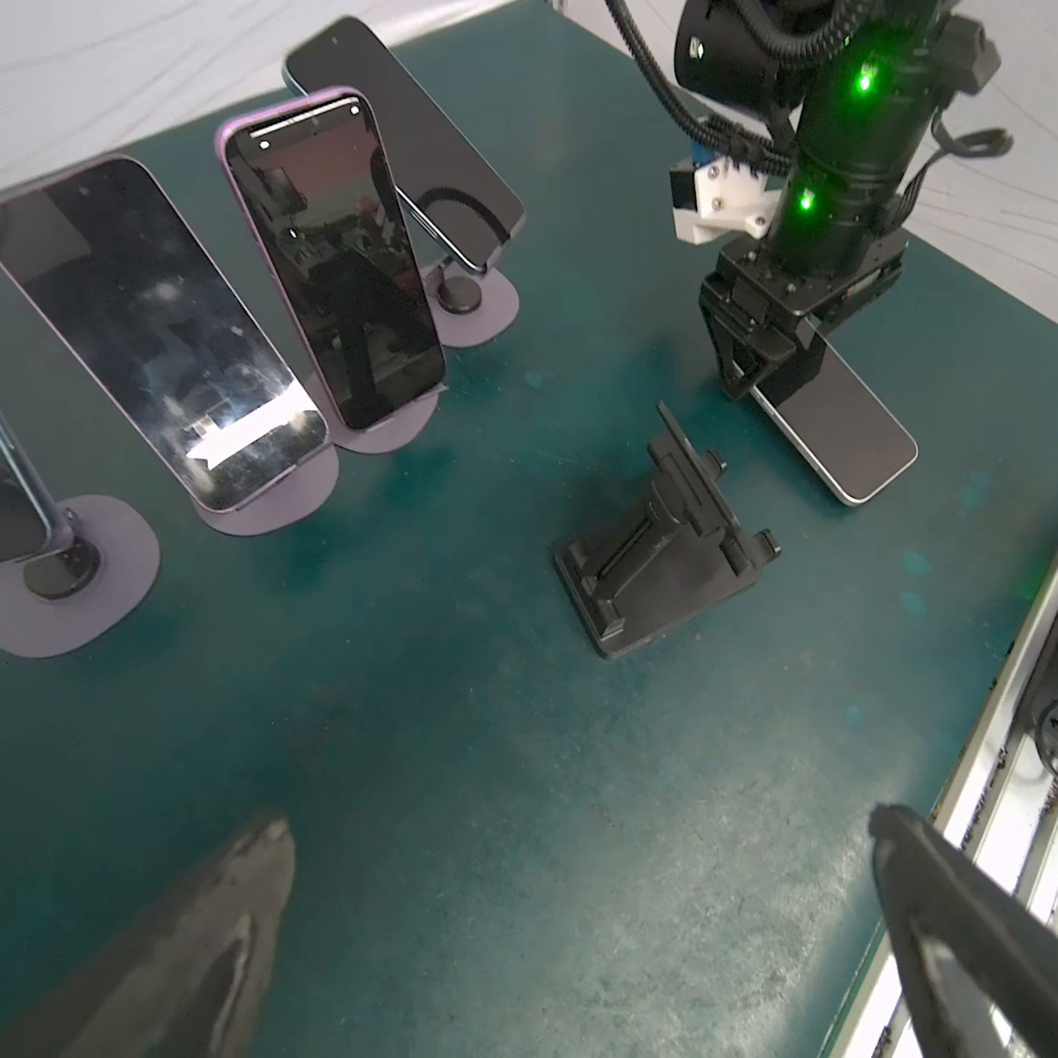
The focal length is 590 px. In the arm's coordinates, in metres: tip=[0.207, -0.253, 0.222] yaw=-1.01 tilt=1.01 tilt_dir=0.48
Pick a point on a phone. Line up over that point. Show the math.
Phone: pixel (93, 244)
Where the gripper would land: (513, 875)
Gap right in the picture ~ -0.199 m
Gap up in the picture ~ 0.221 m
Picture right, in the arm's axes = (cos(yaw), sin(yaw)) = (cos(-1.01), sin(-1.01)) = (0.532, -0.847)
Picture up, in the arm's axes = (-sin(yaw), cos(yaw)) = (0.847, 0.532)
Move = gap right * picture right + gap up * picture up = -0.199 * (0.532, -0.847) + 0.221 * (0.847, 0.532) = (0.081, 0.286) m
Goal = tip + move = (0.207, -0.253) + (0.081, 0.286) = (0.288, 0.033) m
Length of the move = sqrt(0.081**2 + 0.286**2) = 0.297 m
Lined up to begin with (within 0.02 m)? 0.297 >= 0.02, so no
